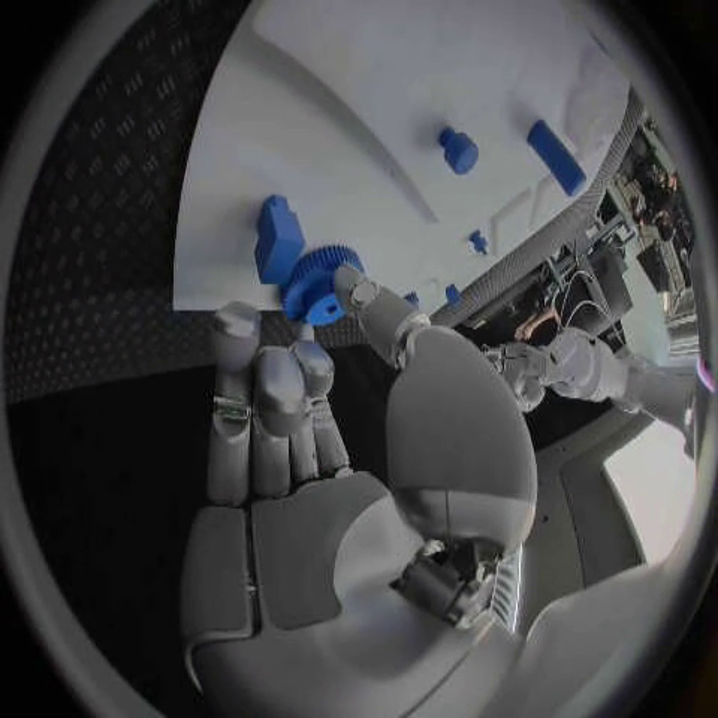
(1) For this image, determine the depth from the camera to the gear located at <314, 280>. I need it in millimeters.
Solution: 116 millimeters.
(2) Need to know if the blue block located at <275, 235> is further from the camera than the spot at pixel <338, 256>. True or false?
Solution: False.
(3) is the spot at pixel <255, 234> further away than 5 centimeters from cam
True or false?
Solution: True.
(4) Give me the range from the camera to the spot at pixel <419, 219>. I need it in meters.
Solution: 0.125 meters.
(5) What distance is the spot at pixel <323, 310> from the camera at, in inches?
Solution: 5.2 inches.
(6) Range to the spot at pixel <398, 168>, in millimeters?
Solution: 83 millimeters.
